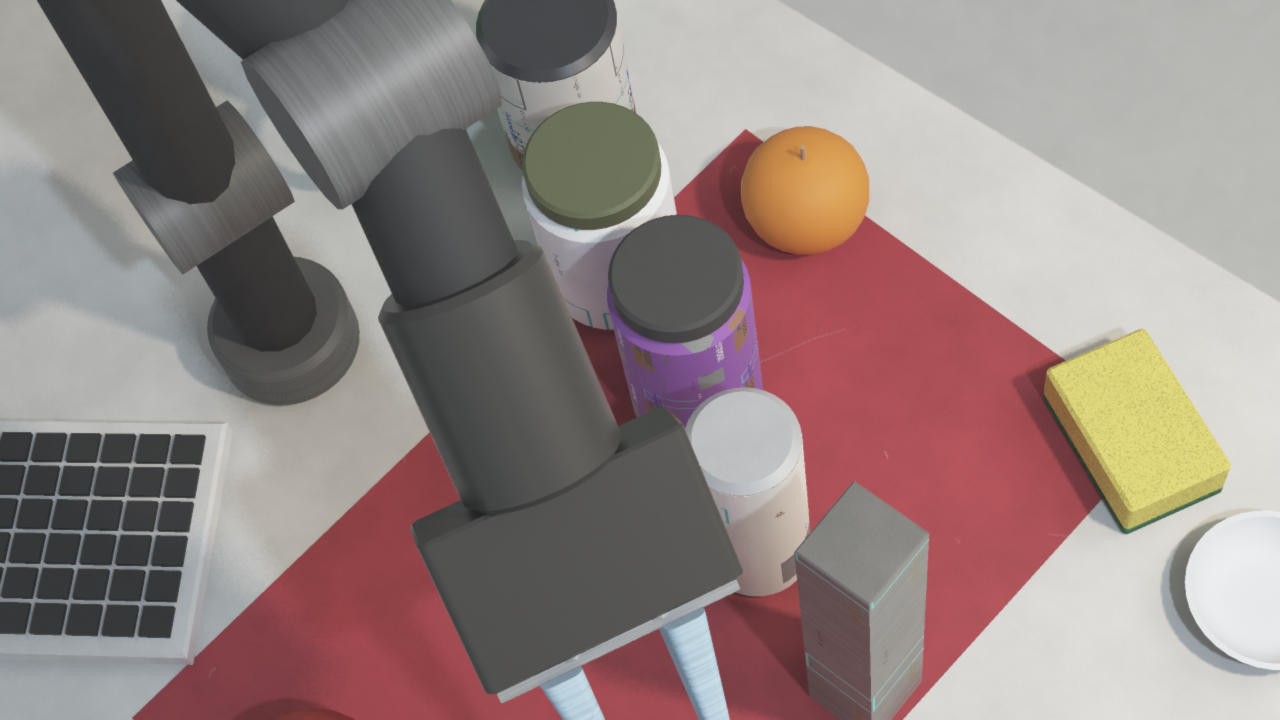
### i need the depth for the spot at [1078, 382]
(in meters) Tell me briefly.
Roughly 1.006 m.

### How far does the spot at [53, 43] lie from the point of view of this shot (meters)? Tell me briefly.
Depth: 1.215 m.

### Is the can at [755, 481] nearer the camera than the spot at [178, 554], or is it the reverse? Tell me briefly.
The can at [755, 481].

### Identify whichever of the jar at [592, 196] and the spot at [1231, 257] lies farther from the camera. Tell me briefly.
Farther: the spot at [1231, 257]

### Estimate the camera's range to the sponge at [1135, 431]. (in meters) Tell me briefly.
Looks like 0.990 m.

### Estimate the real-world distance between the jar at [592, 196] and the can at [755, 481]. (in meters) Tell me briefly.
0.180 m

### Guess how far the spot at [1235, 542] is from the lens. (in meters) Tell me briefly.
It's roughly 0.983 m from the lens.

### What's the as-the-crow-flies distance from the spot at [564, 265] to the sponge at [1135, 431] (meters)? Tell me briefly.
It comes to 0.294 m.

